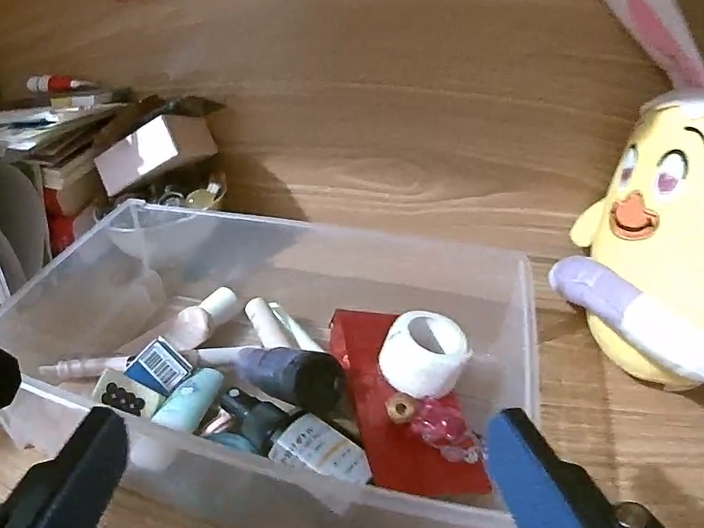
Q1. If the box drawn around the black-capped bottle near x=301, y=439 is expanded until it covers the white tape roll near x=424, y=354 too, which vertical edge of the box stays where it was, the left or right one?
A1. left

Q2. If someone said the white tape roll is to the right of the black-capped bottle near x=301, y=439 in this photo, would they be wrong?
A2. no

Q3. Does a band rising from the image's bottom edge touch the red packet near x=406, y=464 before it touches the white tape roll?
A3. yes

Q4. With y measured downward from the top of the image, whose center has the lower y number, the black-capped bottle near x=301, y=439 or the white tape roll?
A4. the white tape roll

